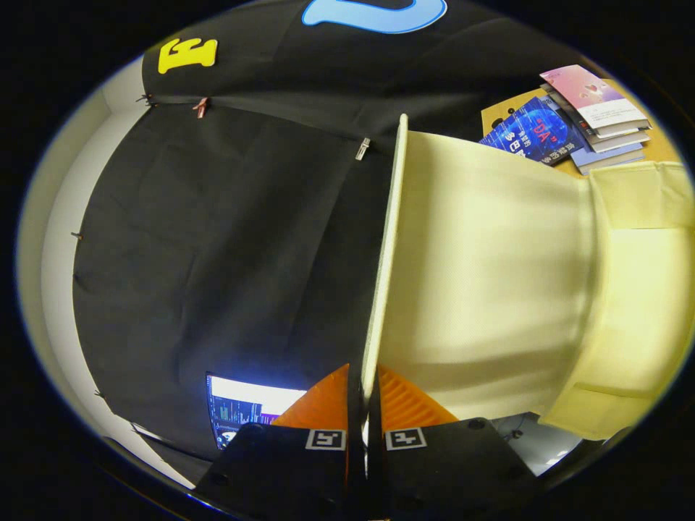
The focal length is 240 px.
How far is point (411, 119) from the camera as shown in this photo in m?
0.67

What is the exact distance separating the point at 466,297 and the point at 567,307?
0.438 ft

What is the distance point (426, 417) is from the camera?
0.07m

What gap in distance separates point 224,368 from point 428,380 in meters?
0.78

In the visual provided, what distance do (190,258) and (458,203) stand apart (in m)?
0.77

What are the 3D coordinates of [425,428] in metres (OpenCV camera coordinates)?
(0.026, 0.069, 0.061)

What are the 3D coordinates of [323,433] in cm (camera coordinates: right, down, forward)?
(-1.0, 7.0, 6.2)

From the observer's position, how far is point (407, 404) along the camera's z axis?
0.282 ft

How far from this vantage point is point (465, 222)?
169 millimetres

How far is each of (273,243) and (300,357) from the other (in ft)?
1.47

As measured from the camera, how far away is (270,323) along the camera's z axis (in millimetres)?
723

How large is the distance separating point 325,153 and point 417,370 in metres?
0.82

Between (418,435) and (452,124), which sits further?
(452,124)

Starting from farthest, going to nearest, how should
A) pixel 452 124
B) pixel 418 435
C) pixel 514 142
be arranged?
pixel 452 124 > pixel 514 142 > pixel 418 435

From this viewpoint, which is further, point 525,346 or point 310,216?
point 310,216

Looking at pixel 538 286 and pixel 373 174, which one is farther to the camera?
pixel 373 174

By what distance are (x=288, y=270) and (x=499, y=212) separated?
65.8 centimetres

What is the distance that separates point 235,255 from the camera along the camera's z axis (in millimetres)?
693

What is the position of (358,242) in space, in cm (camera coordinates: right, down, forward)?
(3.7, -7.2, 80.2)

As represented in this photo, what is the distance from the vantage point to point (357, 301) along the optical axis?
2.648 ft

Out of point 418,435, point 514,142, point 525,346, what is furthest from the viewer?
point 514,142

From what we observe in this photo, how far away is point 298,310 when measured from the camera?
29.52 inches

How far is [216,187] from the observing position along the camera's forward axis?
2.186ft
